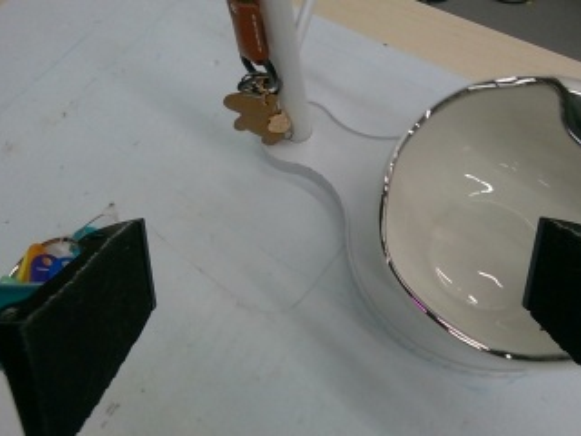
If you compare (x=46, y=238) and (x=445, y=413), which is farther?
(x=46, y=238)

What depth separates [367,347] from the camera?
9.46 inches

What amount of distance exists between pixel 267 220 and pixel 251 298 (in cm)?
5.7

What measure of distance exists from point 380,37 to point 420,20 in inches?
1.67

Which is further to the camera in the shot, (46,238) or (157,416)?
(46,238)

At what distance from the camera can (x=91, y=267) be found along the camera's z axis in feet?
0.225

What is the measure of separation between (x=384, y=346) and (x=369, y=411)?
3.8 centimetres

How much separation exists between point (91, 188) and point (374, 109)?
0.233 meters

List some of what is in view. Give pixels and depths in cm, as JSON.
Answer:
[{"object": "brass tag", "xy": [258, 113], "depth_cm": 25.8}]

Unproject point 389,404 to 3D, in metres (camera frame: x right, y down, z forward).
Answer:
(0.057, 0.107, 0.226)

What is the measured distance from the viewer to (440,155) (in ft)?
0.693

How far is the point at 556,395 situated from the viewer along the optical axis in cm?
21.7

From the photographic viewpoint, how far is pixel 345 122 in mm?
306

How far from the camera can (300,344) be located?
24.7 centimetres

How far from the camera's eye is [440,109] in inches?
7.51

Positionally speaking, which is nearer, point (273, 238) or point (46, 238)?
point (273, 238)

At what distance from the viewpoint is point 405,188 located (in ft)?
0.667

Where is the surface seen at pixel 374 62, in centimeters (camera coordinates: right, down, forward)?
(7.0, -12.9, 32.7)
